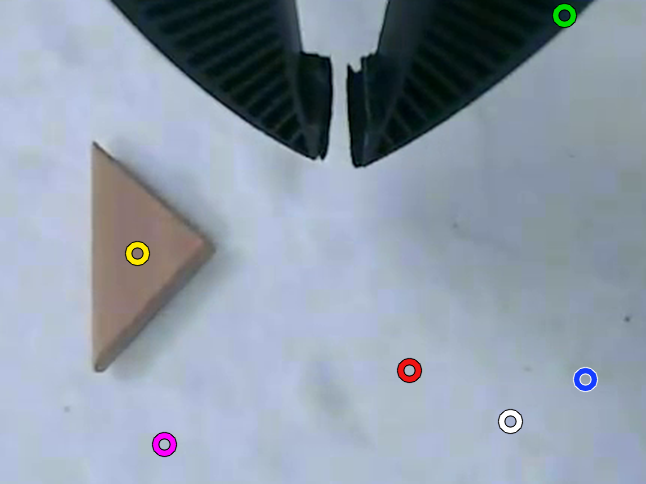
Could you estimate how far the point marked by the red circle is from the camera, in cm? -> 14.3 cm.
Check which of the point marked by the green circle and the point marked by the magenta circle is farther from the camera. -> The point marked by the magenta circle.
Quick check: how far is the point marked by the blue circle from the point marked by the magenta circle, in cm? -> 8.9 cm.
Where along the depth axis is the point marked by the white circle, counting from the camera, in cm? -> 14.2 cm.
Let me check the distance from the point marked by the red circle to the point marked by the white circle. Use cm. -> 2.3 cm.
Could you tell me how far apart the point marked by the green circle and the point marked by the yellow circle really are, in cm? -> 9.1 cm.
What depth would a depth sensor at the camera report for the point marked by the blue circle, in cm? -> 14.6 cm.
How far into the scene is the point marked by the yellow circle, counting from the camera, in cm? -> 13.9 cm.
